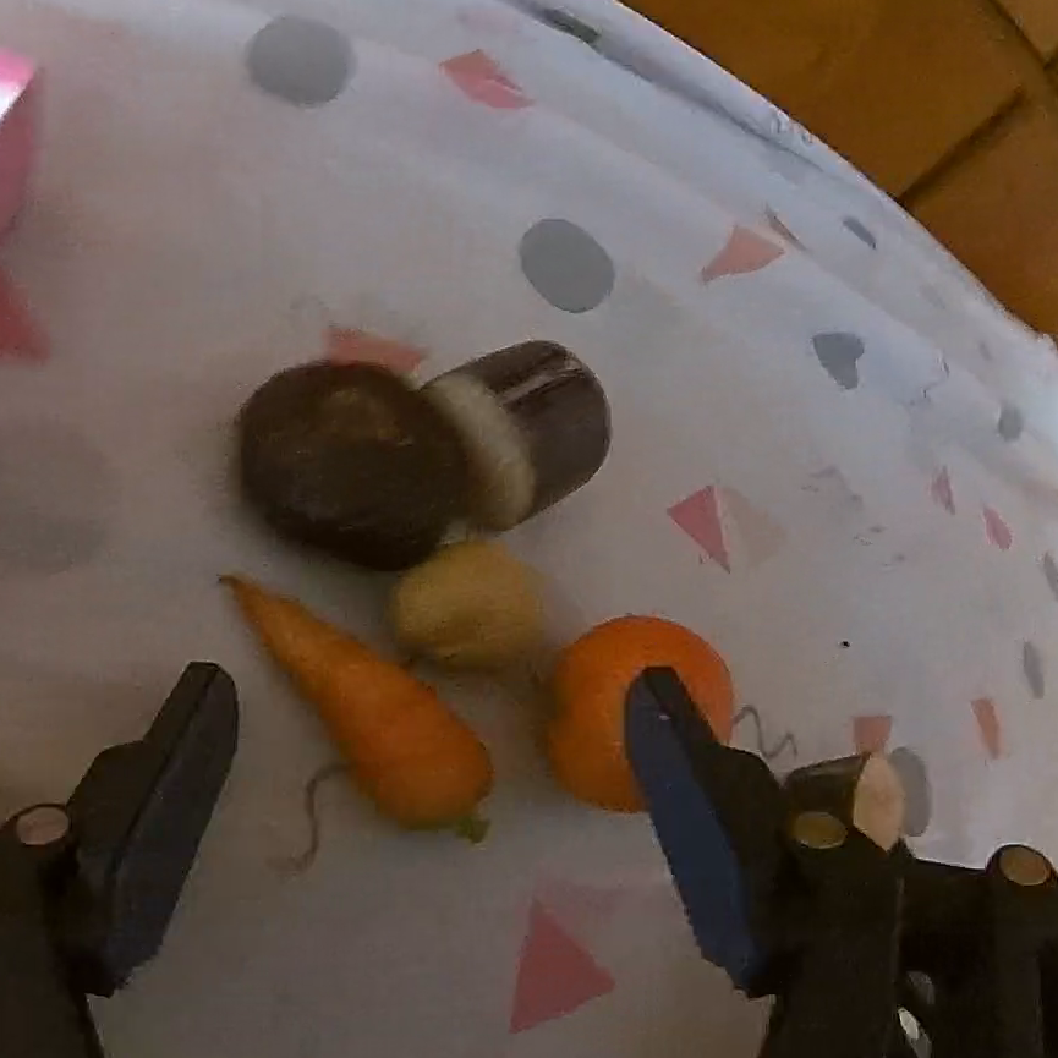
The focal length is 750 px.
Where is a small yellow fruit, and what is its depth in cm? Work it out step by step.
Pixel: (467, 609)
Opposite edges: (392, 606), (541, 606)
Size in the image = 541 - 392 = 149 px
Actual size: about 2.7 cm
Depth = focal length * actual size / size in the image = 750 * 2.7 / 149 = 13.6 cm
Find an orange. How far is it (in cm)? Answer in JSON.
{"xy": [596, 670], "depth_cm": 13.4}
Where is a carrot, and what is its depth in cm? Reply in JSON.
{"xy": [412, 754], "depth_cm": 11.5}
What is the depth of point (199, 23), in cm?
17.8
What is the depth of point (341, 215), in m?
0.18
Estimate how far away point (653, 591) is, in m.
0.18
